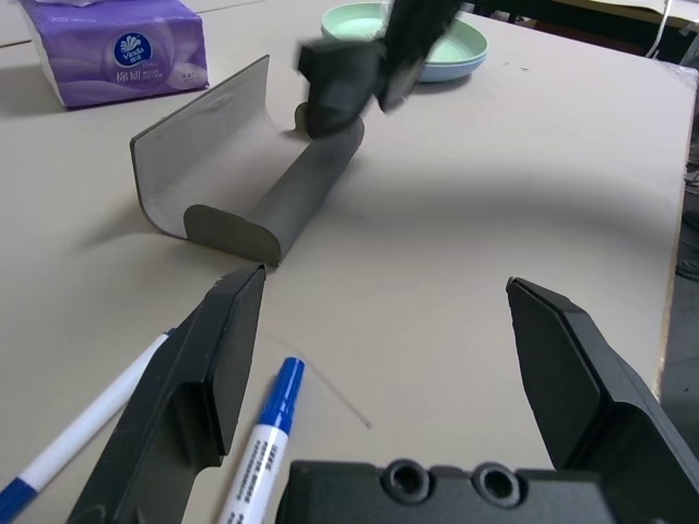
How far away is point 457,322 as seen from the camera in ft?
0.764

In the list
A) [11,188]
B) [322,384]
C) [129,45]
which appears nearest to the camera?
[322,384]

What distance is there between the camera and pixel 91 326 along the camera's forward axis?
20.6cm

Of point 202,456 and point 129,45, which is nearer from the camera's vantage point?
point 202,456

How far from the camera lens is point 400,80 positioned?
0.872 ft

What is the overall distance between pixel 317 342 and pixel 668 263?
247 millimetres

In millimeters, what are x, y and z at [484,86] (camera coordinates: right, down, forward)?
(155, -202, 483)

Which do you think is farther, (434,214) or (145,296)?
(434,214)

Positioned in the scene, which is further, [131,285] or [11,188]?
[11,188]

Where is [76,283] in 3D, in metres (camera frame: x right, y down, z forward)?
(-0.142, 0.010, 0.224)

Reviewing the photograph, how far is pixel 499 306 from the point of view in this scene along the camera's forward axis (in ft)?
0.803

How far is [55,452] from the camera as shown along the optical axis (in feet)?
0.518

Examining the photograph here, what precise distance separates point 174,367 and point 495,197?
292 millimetres

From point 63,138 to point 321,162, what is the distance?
198 mm

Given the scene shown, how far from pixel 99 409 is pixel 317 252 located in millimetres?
137

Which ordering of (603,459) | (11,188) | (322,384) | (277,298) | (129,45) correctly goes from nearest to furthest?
(603,459) < (322,384) < (277,298) < (11,188) < (129,45)

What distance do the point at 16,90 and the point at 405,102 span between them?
34.5 cm

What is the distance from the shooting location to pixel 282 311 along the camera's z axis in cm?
22.5

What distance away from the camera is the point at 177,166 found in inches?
10.35

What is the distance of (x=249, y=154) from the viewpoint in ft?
1.069

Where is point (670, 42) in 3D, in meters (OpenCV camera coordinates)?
(0.722, -0.499, 0.949)

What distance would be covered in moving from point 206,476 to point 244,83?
25.4 cm

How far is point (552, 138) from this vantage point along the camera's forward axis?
407 mm
